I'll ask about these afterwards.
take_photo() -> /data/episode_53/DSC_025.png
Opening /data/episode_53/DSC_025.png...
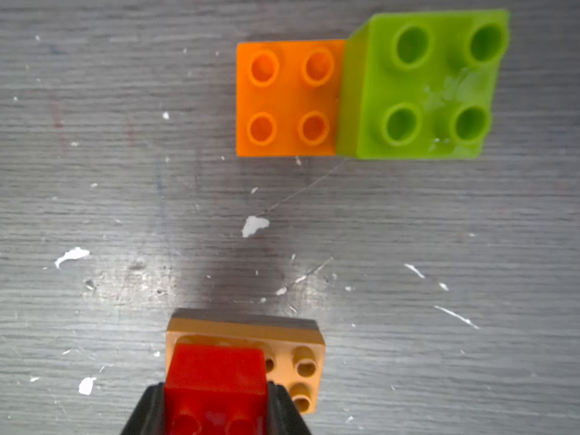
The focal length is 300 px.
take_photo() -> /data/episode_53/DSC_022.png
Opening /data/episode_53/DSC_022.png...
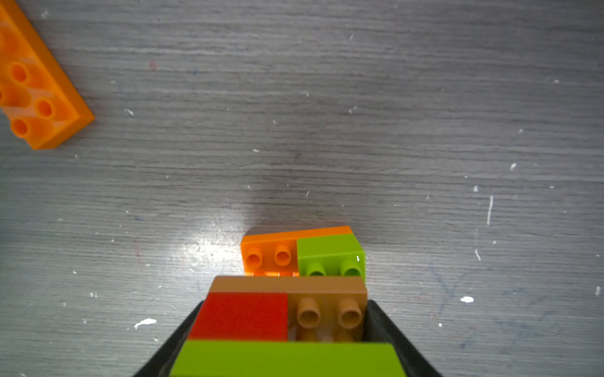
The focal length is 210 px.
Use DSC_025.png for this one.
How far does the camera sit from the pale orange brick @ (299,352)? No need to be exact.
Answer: 11 centimeters
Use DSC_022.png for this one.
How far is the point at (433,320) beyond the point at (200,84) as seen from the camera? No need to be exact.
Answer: 3 centimeters
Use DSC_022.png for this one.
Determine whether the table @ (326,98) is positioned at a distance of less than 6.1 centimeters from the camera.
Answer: No
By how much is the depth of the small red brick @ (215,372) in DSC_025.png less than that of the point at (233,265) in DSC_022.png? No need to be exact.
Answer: 4 centimeters
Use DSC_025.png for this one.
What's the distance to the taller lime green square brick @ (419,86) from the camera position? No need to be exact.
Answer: 8 centimeters
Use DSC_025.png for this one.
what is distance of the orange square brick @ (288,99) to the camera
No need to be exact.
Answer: 9 centimeters
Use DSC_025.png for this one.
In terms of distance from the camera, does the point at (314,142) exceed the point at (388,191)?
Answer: No
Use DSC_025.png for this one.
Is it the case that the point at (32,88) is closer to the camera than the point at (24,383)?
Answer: Yes
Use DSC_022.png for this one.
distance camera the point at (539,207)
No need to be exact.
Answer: 12 centimeters
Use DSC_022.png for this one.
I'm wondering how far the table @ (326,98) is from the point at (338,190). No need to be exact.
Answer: 5 centimeters
